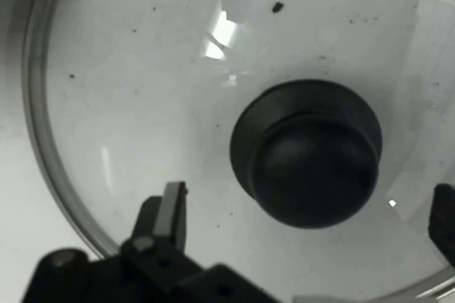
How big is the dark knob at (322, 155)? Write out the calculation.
True size ~ 6.5 cm
Endpoints: (231, 143), (377, 163)
Apparent size = sqrt((377 - 231)**2 + (163 - 143)**2) = 147 px
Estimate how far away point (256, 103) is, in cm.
20.4
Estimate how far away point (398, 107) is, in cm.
20.7
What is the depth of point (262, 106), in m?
0.20
